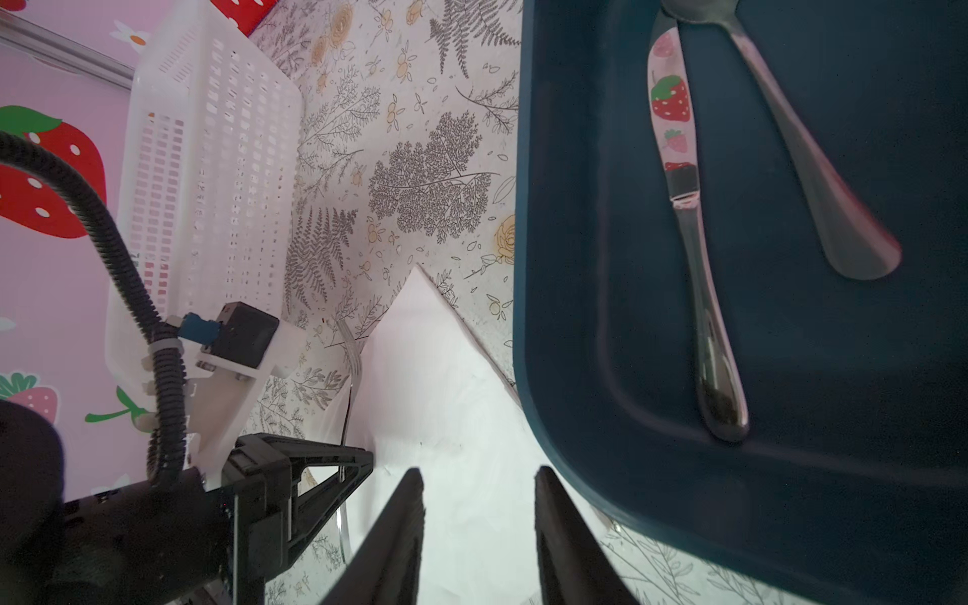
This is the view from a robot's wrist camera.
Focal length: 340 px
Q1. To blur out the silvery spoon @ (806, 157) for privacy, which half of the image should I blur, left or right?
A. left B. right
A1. B

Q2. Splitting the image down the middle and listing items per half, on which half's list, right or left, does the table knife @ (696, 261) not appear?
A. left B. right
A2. A

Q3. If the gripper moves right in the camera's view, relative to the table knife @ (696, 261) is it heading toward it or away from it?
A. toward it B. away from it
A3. A

